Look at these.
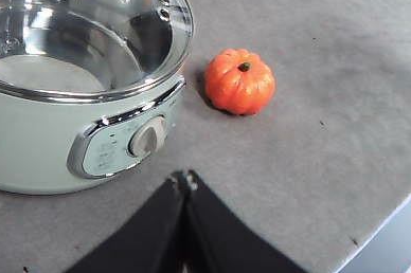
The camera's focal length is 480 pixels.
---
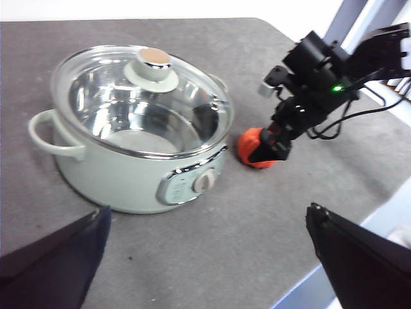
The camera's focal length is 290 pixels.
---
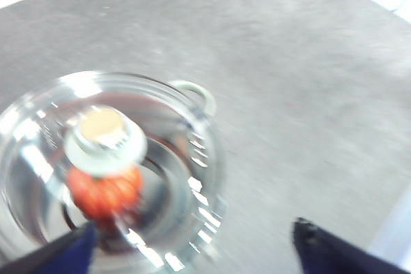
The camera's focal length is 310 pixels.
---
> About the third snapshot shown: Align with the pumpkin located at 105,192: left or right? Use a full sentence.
To line up with the pumpkin located at 105,192, the gripper must shift left.
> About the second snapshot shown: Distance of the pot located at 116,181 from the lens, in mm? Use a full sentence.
Seen from the camera, the pot located at 116,181 lies at a depth of 361 millimetres.
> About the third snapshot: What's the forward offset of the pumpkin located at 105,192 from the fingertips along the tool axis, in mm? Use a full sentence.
For the fingertips to be even with the pumpkin located at 105,192, the arm must advance 171 millimetres.
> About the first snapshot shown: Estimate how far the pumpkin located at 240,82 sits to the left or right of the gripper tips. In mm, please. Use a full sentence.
Relative to the jaws, the side-to-side position of the pumpkin located at 240,82 is 64 millimetres right.
